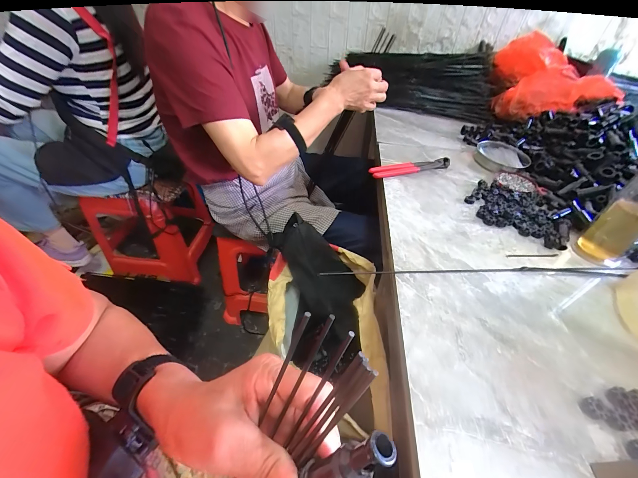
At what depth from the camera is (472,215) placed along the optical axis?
517 millimetres

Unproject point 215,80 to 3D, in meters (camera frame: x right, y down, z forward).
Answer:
(-0.192, -0.294, 0.505)

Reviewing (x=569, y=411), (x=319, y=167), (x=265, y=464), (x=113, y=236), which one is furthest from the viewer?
(x=113, y=236)

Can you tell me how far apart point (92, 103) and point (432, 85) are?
43.15 inches

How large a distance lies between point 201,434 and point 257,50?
28.87 inches

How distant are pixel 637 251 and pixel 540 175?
0.23 m

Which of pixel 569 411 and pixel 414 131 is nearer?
pixel 569 411

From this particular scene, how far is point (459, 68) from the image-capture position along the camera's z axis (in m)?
0.97

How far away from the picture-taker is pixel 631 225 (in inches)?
15.68

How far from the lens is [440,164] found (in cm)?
63.9

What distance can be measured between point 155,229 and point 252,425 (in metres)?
1.08

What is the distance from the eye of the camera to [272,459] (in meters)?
0.16

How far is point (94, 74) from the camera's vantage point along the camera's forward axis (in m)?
0.76

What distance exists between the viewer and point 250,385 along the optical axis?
0.18 m

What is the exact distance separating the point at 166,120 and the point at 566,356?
812 mm

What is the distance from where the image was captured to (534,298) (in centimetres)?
38.3

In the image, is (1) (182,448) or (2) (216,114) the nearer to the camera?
(1) (182,448)

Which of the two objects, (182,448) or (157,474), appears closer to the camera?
(182,448)

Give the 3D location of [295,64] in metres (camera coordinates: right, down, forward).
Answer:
(-0.109, -0.823, 1.286)

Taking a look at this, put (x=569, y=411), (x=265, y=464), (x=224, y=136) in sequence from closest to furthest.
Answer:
(x=265, y=464)
(x=569, y=411)
(x=224, y=136)

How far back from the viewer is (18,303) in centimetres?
18.7

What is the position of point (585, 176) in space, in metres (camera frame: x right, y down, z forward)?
(0.545, -0.129, 0.560)

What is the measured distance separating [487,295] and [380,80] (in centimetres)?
51.9
